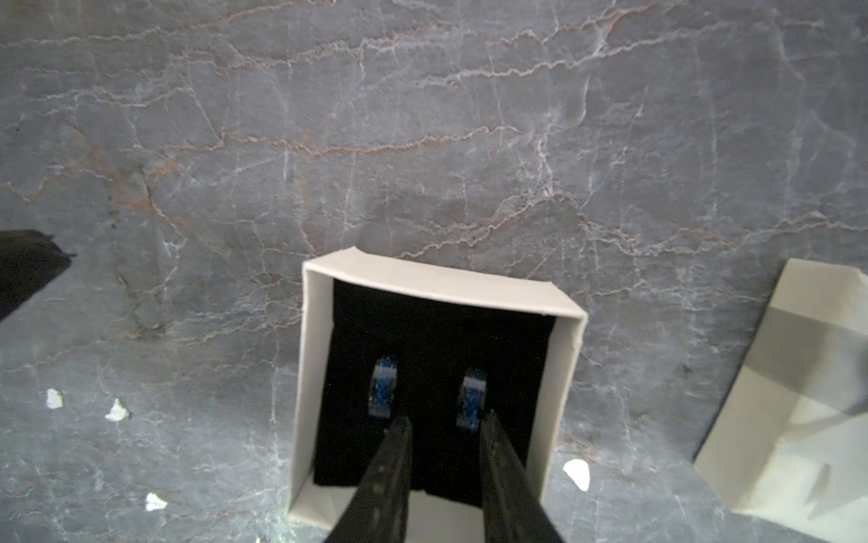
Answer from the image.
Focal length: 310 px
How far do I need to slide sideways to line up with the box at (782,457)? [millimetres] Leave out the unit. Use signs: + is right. +98
